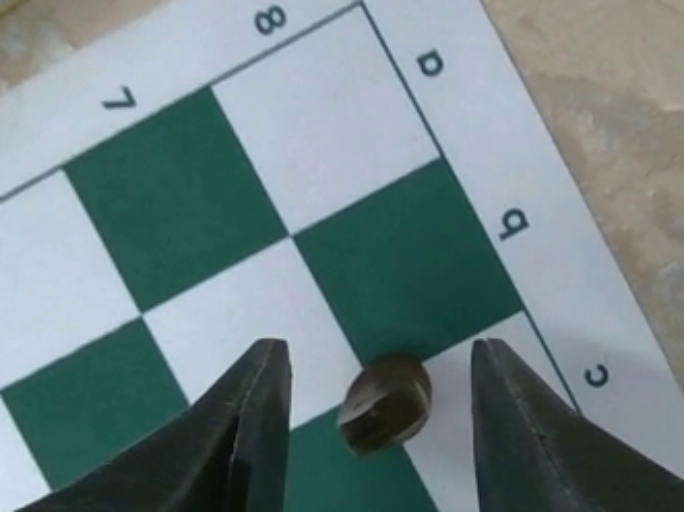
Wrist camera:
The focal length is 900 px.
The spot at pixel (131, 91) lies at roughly 0.196m from the camera.
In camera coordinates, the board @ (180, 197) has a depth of 0.195m.
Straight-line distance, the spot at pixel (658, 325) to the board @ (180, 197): 0.106m.
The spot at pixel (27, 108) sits 0.198m from the camera.
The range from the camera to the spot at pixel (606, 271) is 0.187m.
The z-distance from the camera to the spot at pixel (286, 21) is 0.192m.
